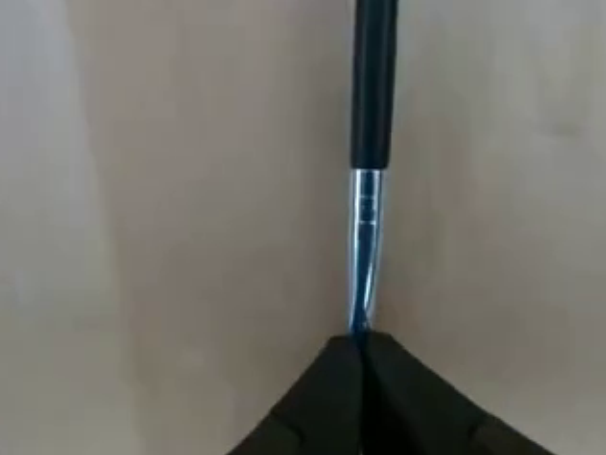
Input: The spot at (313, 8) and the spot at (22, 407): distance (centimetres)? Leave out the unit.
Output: 7.8
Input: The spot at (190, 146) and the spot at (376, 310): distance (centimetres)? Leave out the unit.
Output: 3.6
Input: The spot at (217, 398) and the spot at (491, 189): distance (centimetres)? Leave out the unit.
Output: 5.2
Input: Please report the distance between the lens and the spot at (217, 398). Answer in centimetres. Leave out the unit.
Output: 9.7
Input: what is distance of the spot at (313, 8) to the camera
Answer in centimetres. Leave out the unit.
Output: 8.5
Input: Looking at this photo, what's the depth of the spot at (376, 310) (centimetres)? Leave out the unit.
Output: 9.1
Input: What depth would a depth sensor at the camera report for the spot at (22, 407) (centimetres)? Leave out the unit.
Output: 10.2
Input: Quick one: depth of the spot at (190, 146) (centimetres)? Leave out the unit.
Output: 9.1
